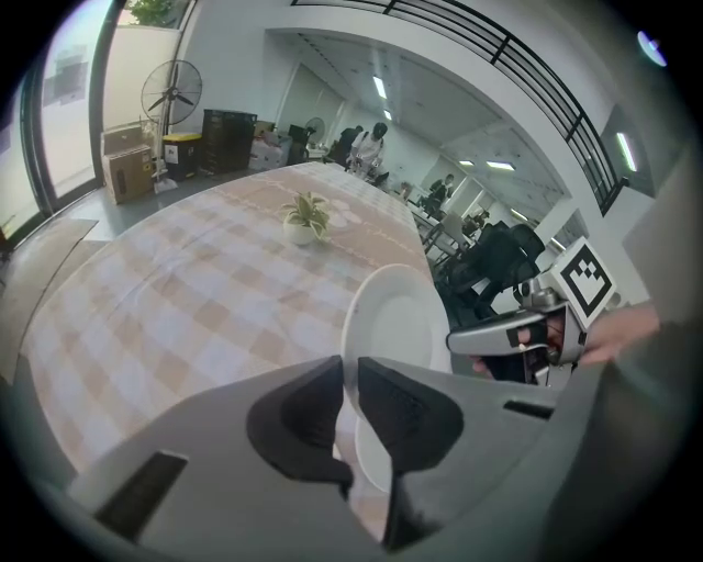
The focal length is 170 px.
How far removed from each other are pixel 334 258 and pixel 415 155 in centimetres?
581.0

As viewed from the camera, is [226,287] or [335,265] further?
[335,265]

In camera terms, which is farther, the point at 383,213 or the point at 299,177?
the point at 383,213

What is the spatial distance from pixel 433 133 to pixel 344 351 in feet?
18.580

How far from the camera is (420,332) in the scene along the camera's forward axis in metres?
0.152

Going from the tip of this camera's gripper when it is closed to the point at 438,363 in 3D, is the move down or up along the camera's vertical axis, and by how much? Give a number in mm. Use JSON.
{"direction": "down", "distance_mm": 40}

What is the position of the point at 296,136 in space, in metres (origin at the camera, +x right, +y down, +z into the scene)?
(-1.240, -3.408, 3.209)

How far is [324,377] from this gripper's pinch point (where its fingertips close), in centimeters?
3.4

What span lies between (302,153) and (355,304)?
14.786ft

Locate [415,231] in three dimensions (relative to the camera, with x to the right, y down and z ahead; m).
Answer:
(0.277, -0.180, 0.620)

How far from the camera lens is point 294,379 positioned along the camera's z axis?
7.1 centimetres

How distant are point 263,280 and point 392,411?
0.201 metres

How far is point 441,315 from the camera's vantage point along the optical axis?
0.163 m

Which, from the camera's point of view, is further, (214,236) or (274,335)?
(214,236)

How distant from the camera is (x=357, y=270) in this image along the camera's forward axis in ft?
0.985

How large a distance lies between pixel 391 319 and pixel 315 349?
9.4 cm

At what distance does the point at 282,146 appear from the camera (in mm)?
2713

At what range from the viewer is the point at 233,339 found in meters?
0.143

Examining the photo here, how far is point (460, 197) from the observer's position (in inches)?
175.80

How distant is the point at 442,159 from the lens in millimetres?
4061

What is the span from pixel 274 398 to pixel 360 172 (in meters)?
2.821

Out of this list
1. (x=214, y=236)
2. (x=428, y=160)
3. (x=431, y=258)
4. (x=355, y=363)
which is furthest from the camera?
(x=428, y=160)

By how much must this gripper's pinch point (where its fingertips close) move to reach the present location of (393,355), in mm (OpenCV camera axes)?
(33, 16, 23)

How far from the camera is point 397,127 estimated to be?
3946 mm

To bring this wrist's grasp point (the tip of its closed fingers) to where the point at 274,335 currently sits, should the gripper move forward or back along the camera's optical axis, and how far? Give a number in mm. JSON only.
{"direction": "forward", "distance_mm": 56}

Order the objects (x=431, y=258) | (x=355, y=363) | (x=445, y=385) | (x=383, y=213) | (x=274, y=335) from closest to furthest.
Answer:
(x=445, y=385) < (x=355, y=363) < (x=274, y=335) < (x=383, y=213) < (x=431, y=258)

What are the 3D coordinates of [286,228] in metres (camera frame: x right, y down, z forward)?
(-0.100, -0.078, 0.257)
